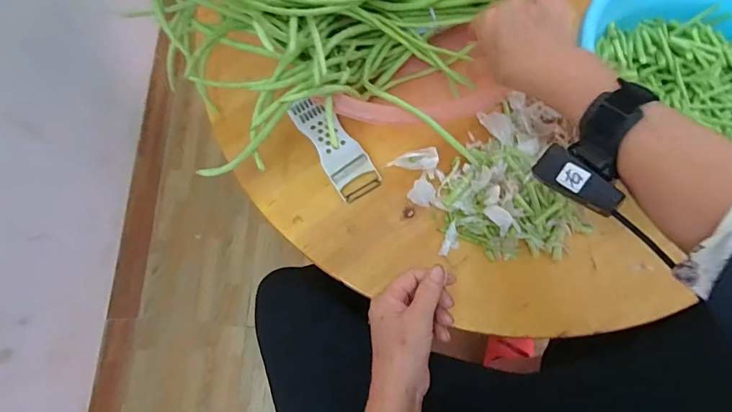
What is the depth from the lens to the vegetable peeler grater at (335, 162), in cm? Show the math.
Opposite edges: (304, 99), (364, 195)
Physical size across the line of sight ~ 14.4 cm
Size in pixels = sqrt((364 - 304)**2 + (195 - 99)**2) = 113 px
Focal length ~ 440 px
Depth = focal length * physical size / size in pixels = 440 * 14.4 / 113 = 56.1 cm
